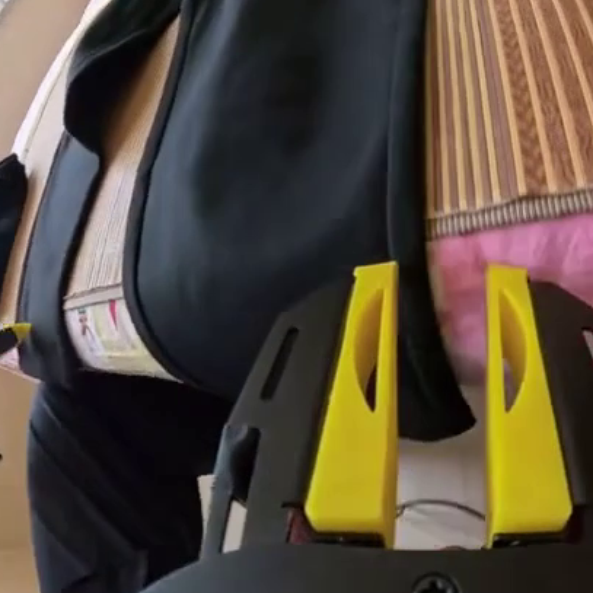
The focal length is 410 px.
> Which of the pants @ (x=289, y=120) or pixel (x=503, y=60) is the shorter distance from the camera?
Pixel (x=503, y=60)
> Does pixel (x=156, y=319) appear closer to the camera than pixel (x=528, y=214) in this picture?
No
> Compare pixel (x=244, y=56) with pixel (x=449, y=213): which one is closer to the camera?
Pixel (x=449, y=213)
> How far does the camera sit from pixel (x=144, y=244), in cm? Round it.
28 cm
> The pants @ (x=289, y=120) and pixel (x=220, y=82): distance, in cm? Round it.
8 cm
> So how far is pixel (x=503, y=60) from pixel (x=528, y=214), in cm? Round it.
8 cm
